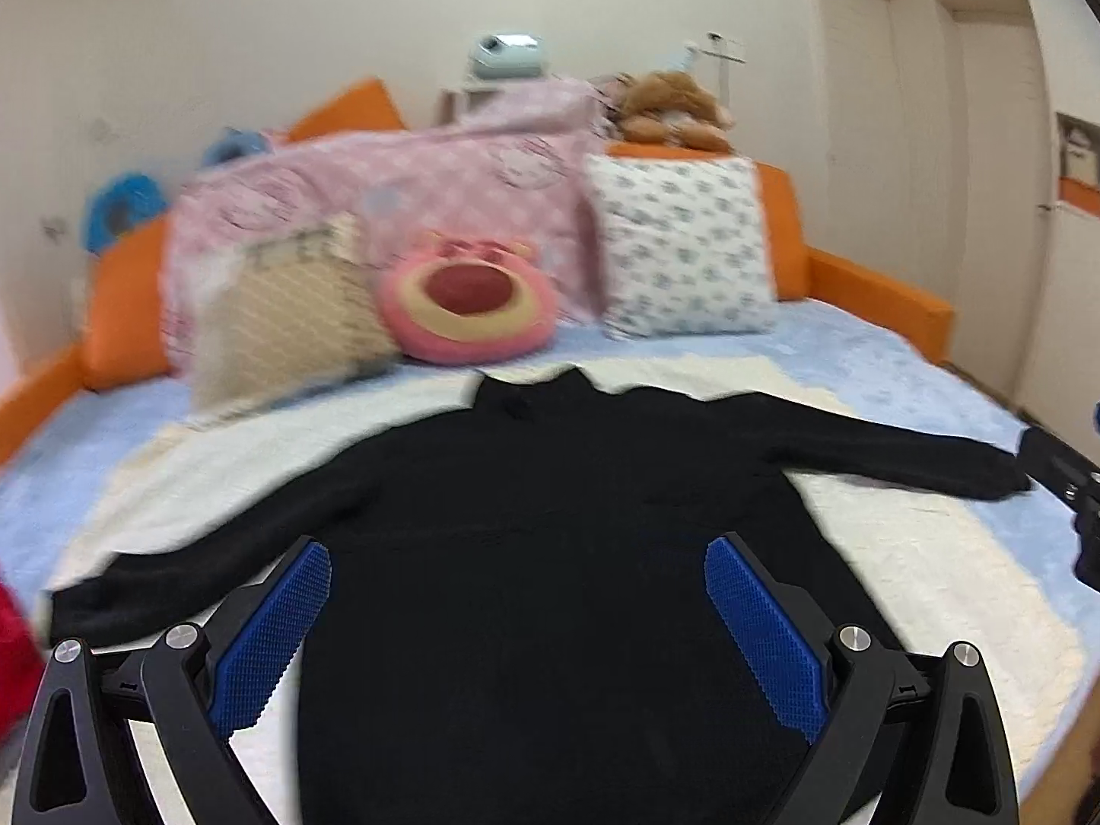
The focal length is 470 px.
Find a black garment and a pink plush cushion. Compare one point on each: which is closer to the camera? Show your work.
Black garment: at (528, 682), depth ≈ 29.5 cm
Pink plush cushion: at (460, 301), depth ≈ 81.5 cm
Depths: 29.5 < 81.5
Answer: black garment
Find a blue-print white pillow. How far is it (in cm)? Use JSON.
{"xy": [680, 228], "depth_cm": 85.6}
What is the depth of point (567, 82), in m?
0.984
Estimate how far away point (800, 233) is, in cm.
105.4
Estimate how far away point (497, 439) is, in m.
0.596
